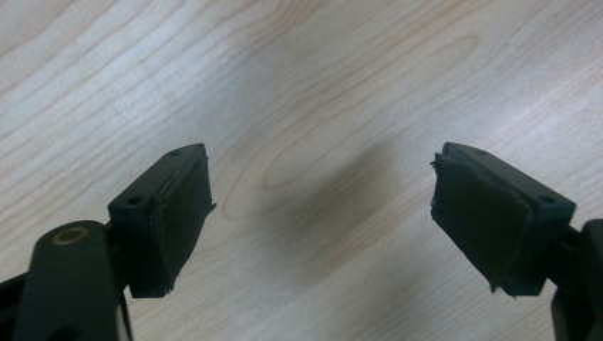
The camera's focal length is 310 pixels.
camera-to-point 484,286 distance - 12.9 cm
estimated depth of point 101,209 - 13.4 cm
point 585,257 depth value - 6.0 cm
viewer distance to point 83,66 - 13.1 cm
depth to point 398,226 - 12.9 cm
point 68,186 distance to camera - 13.5 cm
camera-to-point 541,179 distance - 12.6 cm
